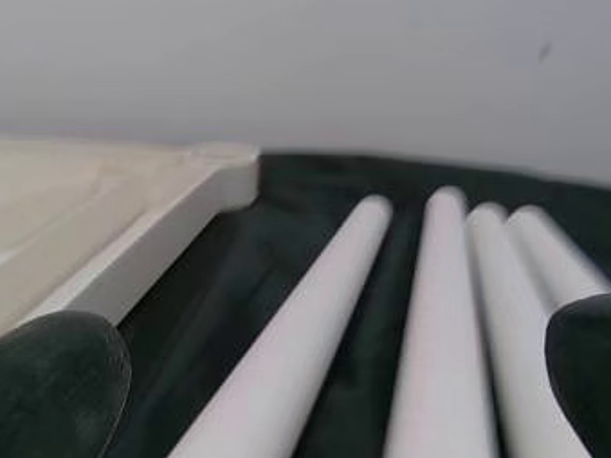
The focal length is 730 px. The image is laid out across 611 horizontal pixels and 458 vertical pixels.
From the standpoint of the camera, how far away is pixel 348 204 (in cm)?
47.9

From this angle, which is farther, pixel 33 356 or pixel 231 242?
pixel 231 242

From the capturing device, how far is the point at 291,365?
0.25 meters

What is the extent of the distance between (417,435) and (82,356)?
14.8cm

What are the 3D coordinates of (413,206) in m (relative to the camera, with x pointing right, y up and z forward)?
(0.068, 0.014, 0.470)

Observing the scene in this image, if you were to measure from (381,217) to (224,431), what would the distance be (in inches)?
9.61

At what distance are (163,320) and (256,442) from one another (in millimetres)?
130

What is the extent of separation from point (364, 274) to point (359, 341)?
5.5 cm

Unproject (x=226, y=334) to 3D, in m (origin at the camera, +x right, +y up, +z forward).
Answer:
(-0.034, -0.045, 0.309)

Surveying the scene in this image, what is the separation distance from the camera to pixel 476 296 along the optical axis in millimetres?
335

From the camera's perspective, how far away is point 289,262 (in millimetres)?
387

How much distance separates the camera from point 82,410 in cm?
8.1

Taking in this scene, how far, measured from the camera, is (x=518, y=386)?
0.25m

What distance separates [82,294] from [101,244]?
9.7 cm

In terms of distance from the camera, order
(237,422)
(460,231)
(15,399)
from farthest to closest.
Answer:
(460,231) → (237,422) → (15,399)

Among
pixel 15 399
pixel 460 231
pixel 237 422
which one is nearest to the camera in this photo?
pixel 15 399

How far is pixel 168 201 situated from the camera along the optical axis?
0.44 m

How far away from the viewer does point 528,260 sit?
367 mm

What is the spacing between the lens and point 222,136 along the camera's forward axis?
0.56 metres

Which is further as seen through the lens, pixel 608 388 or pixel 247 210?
pixel 247 210

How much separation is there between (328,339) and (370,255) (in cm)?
9.9

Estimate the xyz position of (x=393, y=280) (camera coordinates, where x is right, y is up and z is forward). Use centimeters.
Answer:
(4.4, -2.6, 36.7)

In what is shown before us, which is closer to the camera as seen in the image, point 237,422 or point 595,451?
point 595,451
